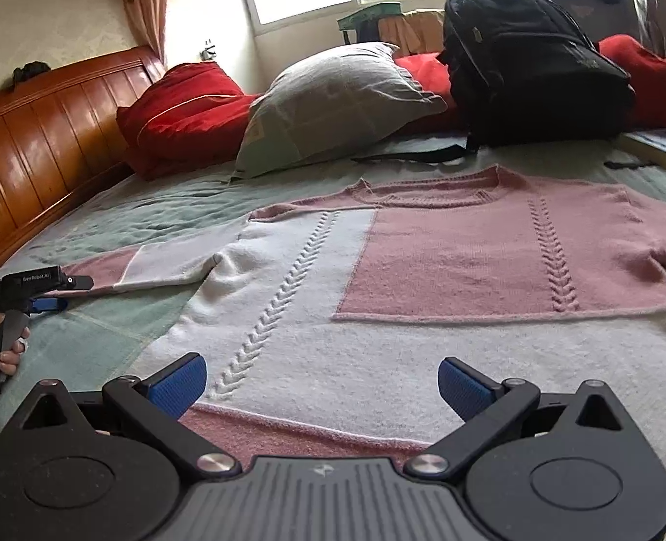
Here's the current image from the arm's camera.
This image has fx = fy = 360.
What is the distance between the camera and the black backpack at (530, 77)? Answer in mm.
I'd estimate 446 mm.
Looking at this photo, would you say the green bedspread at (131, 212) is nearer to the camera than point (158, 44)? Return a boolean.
true
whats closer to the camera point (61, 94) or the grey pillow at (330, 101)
The grey pillow at (330, 101) is closer.
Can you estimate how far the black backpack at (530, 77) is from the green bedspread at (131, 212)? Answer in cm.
Roughly 83.5 cm.
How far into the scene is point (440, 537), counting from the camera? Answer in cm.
Somewhere near 3.9 cm.
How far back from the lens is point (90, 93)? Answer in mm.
It's 1086 mm away.
